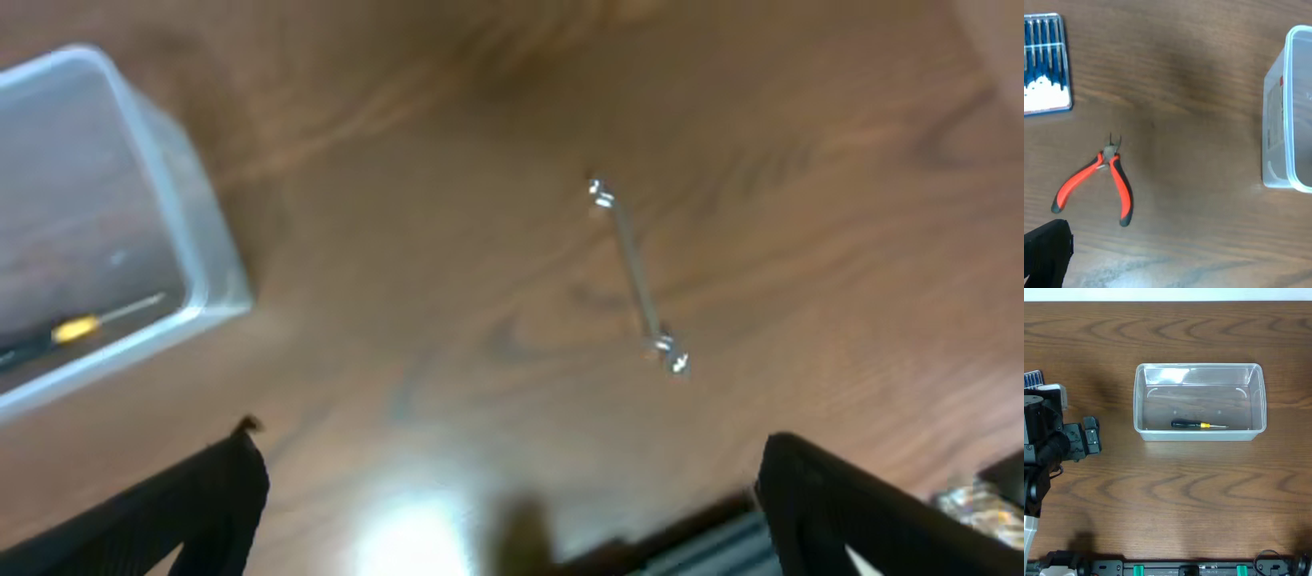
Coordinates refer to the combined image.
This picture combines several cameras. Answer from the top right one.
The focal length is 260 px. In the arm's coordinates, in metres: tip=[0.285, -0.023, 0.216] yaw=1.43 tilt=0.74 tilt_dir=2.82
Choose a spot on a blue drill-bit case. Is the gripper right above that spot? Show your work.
Blue drill-bit case: at (1036, 65)
Going straight down, the gripper lands at: (1166, 221)
Offset right in the picture ≈ -0.173 m
Offset up in the picture ≈ 0.187 m
Picture right, in the arm's axes = (cos(yaw), sin(yaw)) = (cos(1.43), sin(1.43)) = (0.140, 0.990)
Picture up, in the arm's axes = (-sin(yaw), cos(yaw)) = (-0.990, 0.140)
Move = offset right × picture right + offset up × picture up = -0.173 × (0.140, 0.990) + 0.187 × (-0.990, 0.140) = (-0.209, -0.145) m
Target = tip + move = (0.285, -0.023) + (-0.209, -0.145) = (0.076, -0.168) m
Distance to move = √((-0.209)² + (-0.145)²) = 0.254 m
Lined up (within 0.02 m)? 0.254 ≥ 0.02, so no
